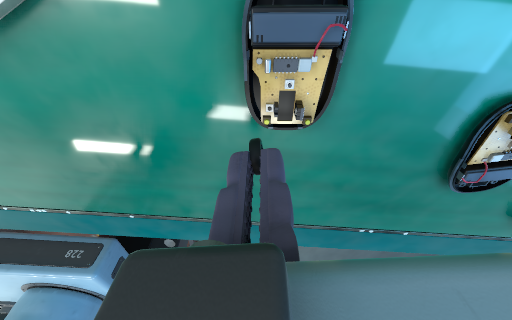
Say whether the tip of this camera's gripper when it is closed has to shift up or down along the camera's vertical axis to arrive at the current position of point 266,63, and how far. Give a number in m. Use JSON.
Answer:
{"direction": "up", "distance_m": 0.061}

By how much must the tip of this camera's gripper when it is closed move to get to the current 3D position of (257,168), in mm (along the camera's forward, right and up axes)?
(-4, 3, -5)

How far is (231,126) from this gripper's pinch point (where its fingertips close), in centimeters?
6.5

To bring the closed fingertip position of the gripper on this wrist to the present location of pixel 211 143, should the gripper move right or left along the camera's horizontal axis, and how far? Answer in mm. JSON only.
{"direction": "left", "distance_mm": 39}

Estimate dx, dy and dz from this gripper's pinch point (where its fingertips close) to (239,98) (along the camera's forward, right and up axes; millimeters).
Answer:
(37, -11, 49)

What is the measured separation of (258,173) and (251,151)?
0.015 m

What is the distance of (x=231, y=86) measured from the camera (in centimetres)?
15.0

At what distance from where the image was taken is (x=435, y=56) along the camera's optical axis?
13.3 centimetres

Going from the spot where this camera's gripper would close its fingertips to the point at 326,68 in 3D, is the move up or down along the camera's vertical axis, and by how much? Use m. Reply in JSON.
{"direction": "up", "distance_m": 0.060}

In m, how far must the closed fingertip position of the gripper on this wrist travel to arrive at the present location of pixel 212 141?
0.078

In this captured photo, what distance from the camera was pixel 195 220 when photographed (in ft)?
0.898

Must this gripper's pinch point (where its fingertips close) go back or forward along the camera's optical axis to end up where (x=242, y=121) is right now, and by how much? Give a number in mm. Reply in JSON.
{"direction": "forward", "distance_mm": 51}

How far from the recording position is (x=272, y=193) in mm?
87

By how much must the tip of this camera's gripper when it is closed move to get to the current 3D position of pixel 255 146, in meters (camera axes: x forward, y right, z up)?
(-0.004, 0.002, 0.008)

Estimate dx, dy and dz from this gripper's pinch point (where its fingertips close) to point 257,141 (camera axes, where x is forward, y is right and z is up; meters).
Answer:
(-0.002, 0.003, 0.011)

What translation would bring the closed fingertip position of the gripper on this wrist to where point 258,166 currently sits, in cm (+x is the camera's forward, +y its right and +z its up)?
(-0.4, 0.4, -0.3)

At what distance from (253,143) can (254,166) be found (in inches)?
0.53

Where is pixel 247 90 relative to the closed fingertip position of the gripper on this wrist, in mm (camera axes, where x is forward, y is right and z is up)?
(23, -4, 50)

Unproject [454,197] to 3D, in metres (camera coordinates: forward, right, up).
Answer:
(0.230, 0.229, -0.043)
